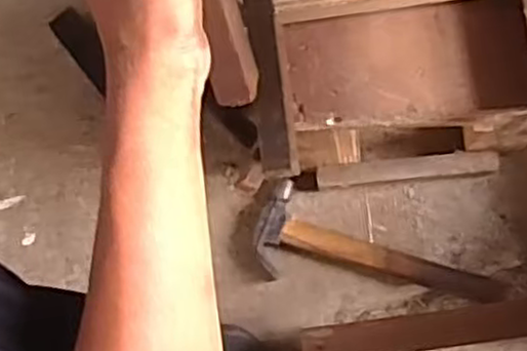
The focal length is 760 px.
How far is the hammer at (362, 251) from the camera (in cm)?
73.1
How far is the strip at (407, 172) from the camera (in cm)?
71.6
